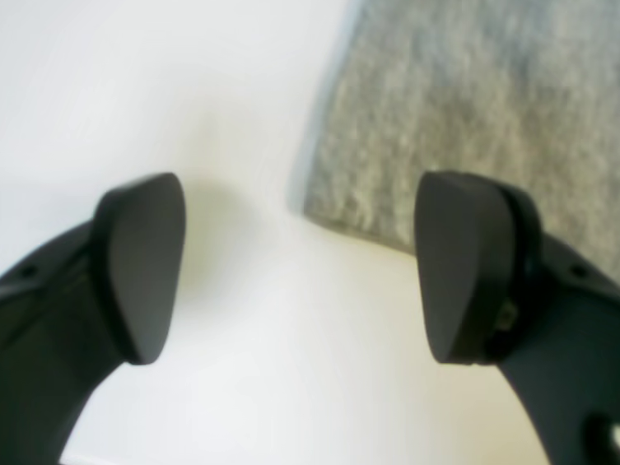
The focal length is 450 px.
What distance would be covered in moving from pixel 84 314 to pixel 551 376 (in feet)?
0.267

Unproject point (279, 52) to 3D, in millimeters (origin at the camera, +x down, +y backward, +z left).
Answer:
(-63, -156, 11)

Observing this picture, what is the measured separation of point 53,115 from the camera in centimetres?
14.6

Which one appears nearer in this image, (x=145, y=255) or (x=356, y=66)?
(x=145, y=255)

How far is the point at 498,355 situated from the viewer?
0.086 meters

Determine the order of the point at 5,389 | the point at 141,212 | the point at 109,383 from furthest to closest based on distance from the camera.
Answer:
the point at 109,383 → the point at 141,212 → the point at 5,389

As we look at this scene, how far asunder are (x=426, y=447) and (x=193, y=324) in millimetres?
87

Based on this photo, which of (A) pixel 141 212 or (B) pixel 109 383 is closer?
(A) pixel 141 212

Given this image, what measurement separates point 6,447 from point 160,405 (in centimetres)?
8.0

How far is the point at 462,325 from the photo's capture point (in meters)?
0.082

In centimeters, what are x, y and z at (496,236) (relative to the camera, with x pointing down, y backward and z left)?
(0.1, -7.8, -3.3)

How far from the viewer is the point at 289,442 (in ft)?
0.472

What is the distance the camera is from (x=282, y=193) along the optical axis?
15.2 cm

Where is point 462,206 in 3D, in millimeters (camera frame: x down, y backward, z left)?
(-5, -85, -29)

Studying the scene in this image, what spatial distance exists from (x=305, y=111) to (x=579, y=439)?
0.399 ft

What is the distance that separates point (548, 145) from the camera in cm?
16.5

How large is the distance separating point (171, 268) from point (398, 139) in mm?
92

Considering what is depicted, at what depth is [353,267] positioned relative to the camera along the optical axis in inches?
5.99

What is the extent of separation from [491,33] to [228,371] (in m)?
0.154

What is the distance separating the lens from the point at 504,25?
0.550ft

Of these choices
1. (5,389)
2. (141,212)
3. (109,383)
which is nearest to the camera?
(5,389)

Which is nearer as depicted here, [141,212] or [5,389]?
[5,389]

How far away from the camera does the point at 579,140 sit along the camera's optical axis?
0.548 ft
